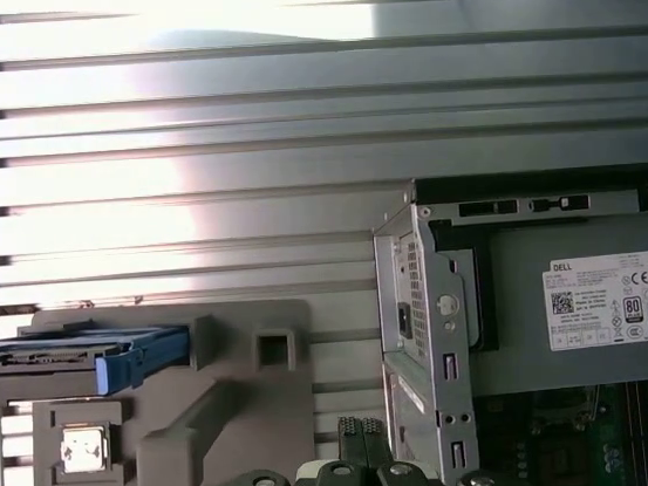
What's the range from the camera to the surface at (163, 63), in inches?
Approx. 15 inches
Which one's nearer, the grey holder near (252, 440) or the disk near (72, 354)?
The disk
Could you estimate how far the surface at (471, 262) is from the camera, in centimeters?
Approx. 20 centimeters
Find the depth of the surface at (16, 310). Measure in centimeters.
Approx. 37 centimeters
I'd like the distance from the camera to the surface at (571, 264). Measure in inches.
Approx. 9 inches
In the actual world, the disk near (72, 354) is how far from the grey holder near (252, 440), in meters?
Approx. 0.19 meters
